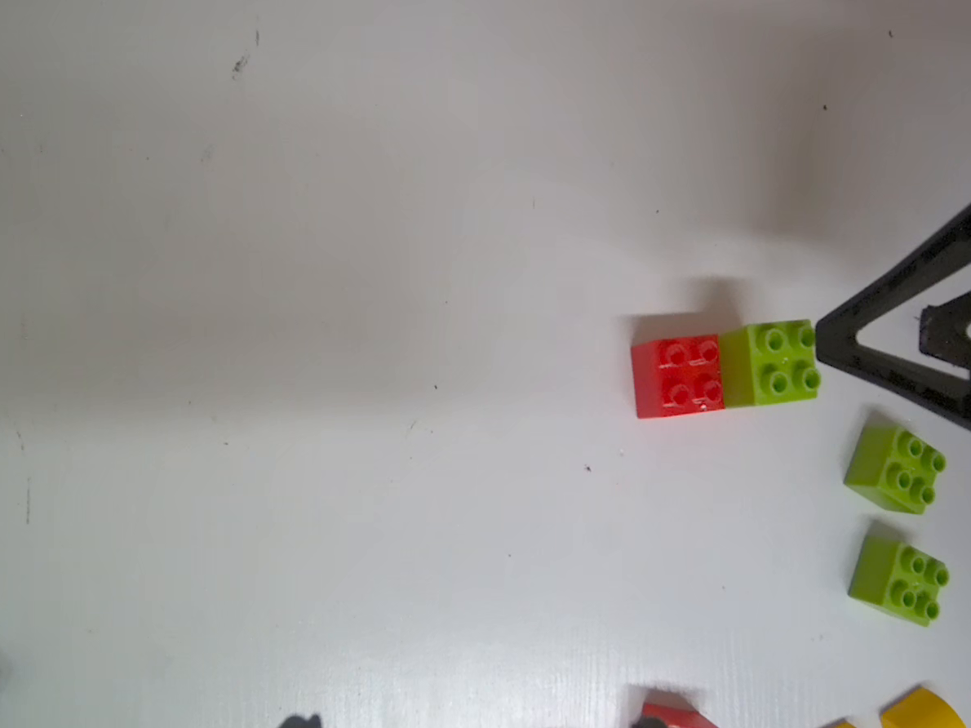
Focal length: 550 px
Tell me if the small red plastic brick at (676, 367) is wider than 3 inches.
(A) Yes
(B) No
B

